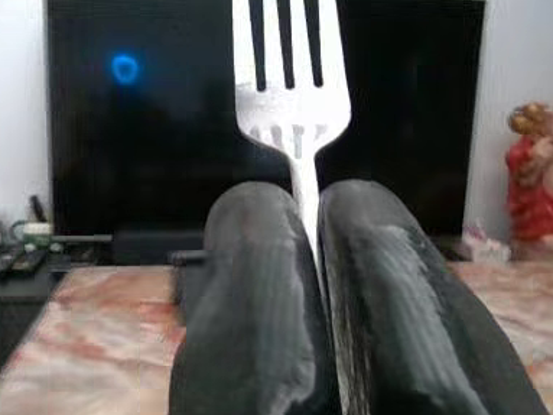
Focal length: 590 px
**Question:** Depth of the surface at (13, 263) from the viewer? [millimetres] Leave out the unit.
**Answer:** 1305

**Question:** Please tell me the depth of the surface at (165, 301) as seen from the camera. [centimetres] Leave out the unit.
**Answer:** 69

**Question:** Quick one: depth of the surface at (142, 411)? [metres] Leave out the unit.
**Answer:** 0.44

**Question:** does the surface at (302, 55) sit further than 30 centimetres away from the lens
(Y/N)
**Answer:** N

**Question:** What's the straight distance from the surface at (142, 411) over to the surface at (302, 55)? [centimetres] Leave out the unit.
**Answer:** 37

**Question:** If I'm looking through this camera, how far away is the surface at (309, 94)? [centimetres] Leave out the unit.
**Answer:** 13

